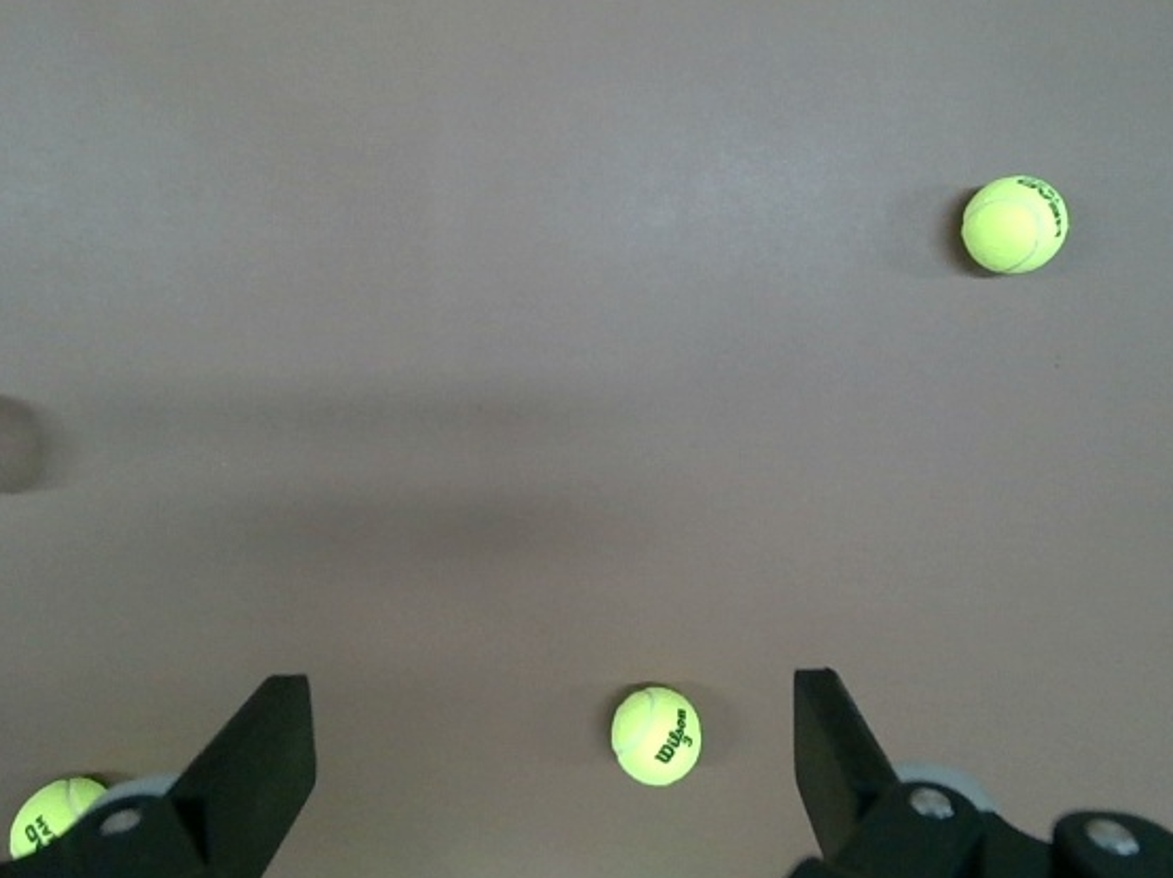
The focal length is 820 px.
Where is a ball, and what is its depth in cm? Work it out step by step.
Position in the image: (1015, 223)
Edges: (980, 190), (1049, 259)
Apparent size = sqrt((1049 - 980)**2 + (259 - 190)**2) = 98 px
Real size ~ 6.6 cm
Depth = focal length * real size / apparent size = 820 * 6.6 / 98 = 55.2 cm
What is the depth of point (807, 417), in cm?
62.2
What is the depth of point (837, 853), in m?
0.087
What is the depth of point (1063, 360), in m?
0.619
